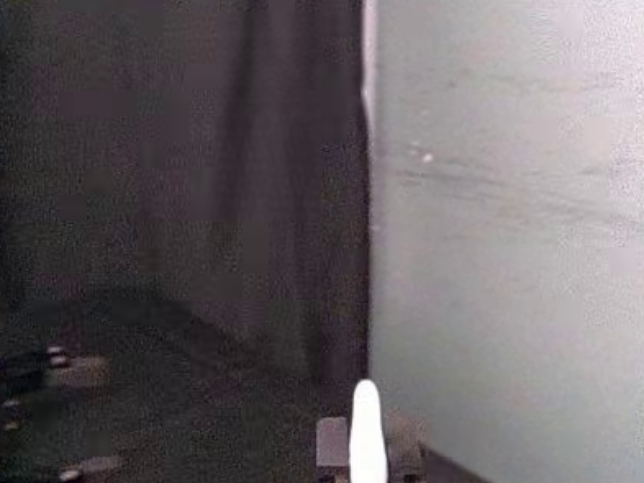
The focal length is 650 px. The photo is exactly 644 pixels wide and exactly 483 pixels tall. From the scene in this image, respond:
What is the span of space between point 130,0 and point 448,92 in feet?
1.35

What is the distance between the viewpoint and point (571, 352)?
76.8 centimetres

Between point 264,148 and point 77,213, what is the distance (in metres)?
0.26

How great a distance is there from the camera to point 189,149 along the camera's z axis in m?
0.86

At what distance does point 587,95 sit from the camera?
68.7 centimetres

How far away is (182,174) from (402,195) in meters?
0.30

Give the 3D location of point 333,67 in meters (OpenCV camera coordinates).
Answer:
(0.016, -0.238, 0.868)

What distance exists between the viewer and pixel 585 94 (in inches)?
27.09

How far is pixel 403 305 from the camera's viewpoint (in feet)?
3.11

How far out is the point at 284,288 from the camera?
0.97 metres

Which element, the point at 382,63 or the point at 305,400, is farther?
the point at 382,63

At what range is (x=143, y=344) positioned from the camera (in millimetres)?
733

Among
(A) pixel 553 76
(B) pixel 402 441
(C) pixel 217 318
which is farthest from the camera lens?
(C) pixel 217 318

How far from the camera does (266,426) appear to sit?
57.2 centimetres

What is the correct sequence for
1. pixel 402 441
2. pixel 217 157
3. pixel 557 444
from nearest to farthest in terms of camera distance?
1. pixel 402 441
2. pixel 557 444
3. pixel 217 157

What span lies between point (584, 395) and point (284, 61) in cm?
56.3

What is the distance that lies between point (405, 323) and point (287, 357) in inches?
7.35

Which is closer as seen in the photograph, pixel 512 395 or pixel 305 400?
pixel 305 400

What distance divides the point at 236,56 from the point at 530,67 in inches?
14.73

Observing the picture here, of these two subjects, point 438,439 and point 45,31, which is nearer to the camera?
point 45,31

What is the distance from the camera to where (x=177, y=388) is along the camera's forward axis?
63.8 centimetres

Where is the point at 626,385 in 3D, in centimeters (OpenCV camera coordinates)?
(33.9, 16.0, 72.6)

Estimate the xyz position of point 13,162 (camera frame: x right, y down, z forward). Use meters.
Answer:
(-0.371, -0.095, 0.768)
